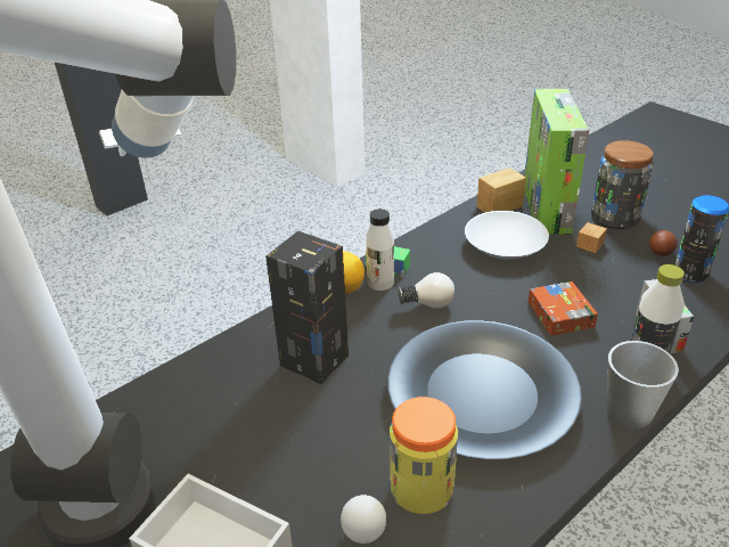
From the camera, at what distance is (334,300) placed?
3.117ft

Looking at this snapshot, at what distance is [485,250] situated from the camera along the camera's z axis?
123.4cm

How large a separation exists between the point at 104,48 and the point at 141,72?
6.6 cm

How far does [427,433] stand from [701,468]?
1.103m

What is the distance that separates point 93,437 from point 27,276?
213mm

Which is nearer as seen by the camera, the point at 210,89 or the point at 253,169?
the point at 210,89

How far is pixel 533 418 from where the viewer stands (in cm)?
92.7

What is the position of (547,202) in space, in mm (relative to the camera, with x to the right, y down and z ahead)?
(313, -122, 1237)

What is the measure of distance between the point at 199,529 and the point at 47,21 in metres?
0.550

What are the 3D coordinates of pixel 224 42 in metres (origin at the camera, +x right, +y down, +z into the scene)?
(-0.141, -0.234, 0.733)

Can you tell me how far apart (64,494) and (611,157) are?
3.167 feet

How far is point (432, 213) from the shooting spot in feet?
8.121

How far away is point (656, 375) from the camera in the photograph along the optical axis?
920 mm

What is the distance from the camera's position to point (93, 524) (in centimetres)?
78.4

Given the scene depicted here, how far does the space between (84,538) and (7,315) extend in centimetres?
30.2

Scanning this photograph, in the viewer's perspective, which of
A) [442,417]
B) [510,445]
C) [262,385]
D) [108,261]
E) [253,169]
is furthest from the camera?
[253,169]

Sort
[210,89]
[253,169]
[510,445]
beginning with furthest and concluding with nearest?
[253,169]
[510,445]
[210,89]

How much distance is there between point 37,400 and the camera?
0.666m

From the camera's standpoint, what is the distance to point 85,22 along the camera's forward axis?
58.1 cm

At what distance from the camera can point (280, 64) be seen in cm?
257.6

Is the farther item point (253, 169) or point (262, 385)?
point (253, 169)

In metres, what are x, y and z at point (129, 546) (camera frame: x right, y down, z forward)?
(-0.261, 0.302, 0.801)
